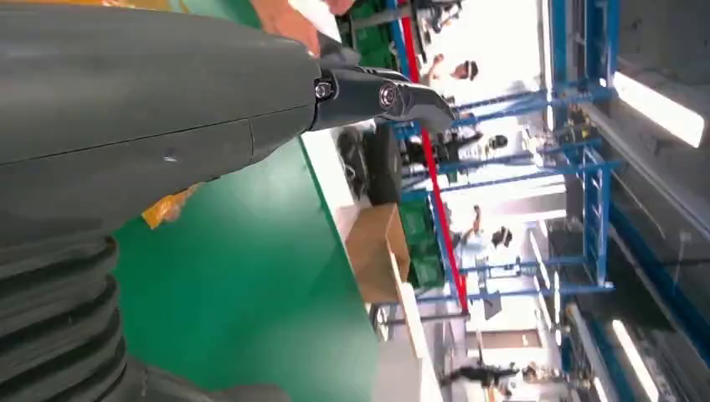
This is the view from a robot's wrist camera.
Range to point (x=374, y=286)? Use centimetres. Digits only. 97.8
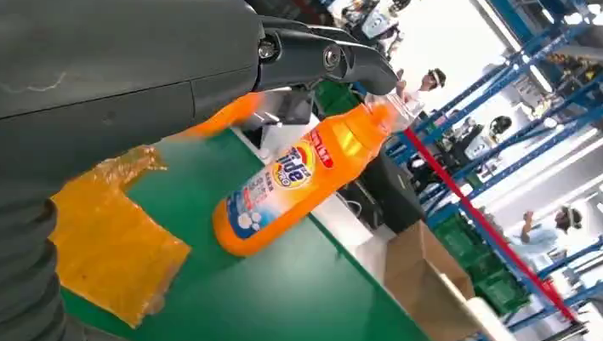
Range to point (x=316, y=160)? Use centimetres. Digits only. 43.0
